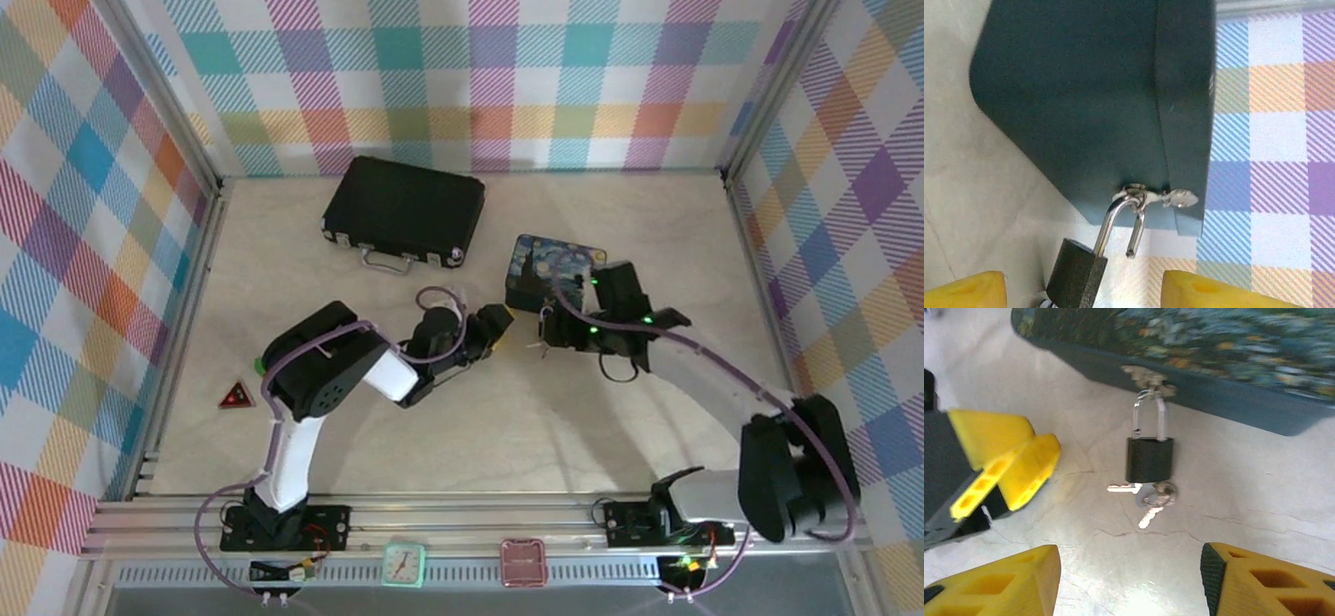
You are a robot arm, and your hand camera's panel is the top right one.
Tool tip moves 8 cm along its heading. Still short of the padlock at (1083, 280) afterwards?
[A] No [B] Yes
[A] No
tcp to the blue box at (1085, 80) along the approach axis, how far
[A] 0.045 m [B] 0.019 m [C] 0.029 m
[C] 0.029 m
